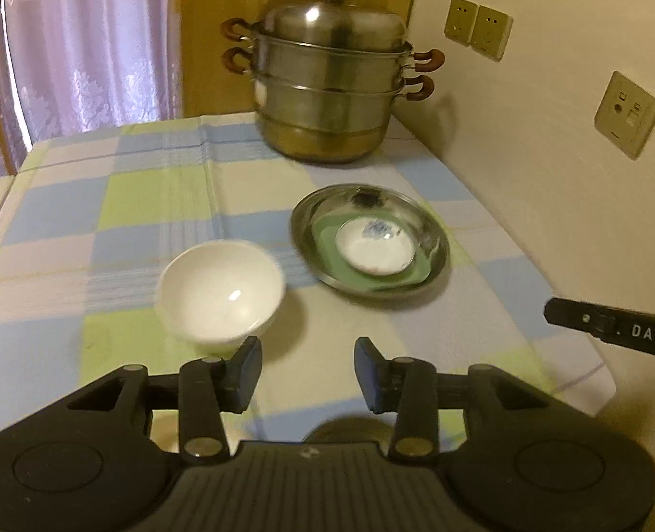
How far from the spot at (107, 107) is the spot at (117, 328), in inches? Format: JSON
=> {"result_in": 57.9}
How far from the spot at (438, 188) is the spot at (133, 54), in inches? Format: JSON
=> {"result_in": 54.8}
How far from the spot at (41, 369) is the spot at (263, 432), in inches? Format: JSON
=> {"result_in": 9.9}
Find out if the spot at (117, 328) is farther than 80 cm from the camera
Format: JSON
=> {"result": false}
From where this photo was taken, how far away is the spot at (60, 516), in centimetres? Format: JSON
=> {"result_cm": 3.3}
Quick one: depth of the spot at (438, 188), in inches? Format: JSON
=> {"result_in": 24.8}
